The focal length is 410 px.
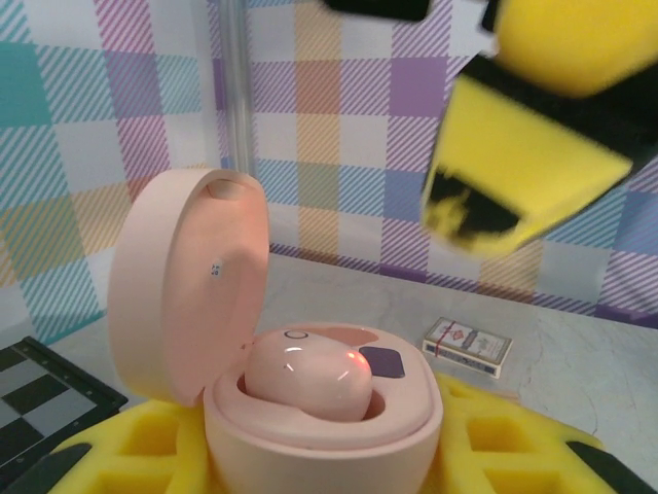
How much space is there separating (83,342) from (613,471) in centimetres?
56.8

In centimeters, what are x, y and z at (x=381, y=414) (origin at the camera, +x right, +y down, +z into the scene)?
(0.8, 2.3, 5.6)

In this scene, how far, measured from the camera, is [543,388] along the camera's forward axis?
0.42 meters

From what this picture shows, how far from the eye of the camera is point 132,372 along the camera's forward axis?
5.5 cm

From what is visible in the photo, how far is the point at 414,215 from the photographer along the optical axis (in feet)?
2.31

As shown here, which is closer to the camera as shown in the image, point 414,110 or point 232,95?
point 414,110

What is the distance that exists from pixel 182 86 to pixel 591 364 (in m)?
0.70

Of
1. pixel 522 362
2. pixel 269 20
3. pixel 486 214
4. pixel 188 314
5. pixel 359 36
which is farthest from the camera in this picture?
pixel 269 20

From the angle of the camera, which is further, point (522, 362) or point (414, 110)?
point (414, 110)

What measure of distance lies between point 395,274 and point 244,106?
426 millimetres

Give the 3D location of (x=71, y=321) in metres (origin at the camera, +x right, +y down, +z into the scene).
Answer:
(-0.345, 0.100, 0.548)

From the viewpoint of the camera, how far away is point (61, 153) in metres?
0.51

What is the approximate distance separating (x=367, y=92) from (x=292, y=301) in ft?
1.20

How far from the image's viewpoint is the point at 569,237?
603 millimetres

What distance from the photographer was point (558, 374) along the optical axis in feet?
1.46

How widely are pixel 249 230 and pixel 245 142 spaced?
2.408 feet

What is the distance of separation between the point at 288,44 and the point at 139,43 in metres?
0.25

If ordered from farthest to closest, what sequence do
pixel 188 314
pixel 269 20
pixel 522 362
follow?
pixel 269 20 → pixel 522 362 → pixel 188 314

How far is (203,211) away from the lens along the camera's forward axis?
6.9 cm

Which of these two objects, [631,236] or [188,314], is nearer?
[188,314]

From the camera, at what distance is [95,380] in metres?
0.37

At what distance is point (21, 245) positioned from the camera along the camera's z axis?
0.48 m

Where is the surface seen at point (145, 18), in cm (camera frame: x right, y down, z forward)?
(-25.9, -33.6, 58.3)
